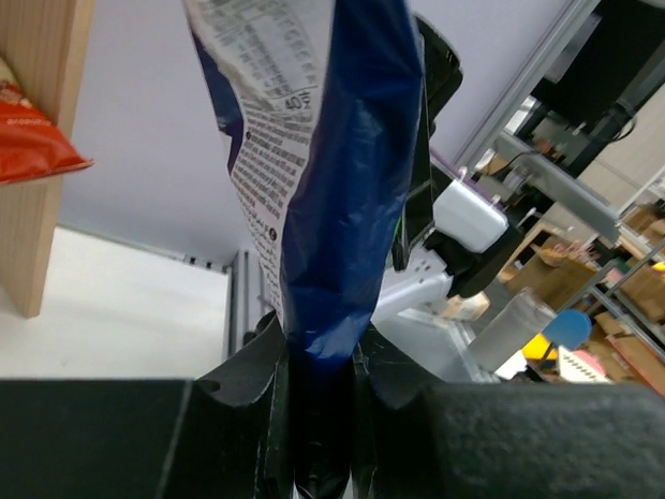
Query: Of the spot at [399, 362] and the spot at [647, 369], which lies nearer to the camera? Answer in JSON.
Result: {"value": "spot at [399, 362]"}
Query: Of the spot at [80, 64] and the spot at [204, 25], which lies nearer to the camera? Answer in JSON.
Result: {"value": "spot at [204, 25]"}
Query: Of the spot at [640, 218] and the spot at [521, 181], which lies nearer to the camera? Answer in JSON.
Result: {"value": "spot at [521, 181]"}
Query: Find the depth of the spot at [573, 290]. (in inches) Answer in JSON.
Result: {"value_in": 131.1}
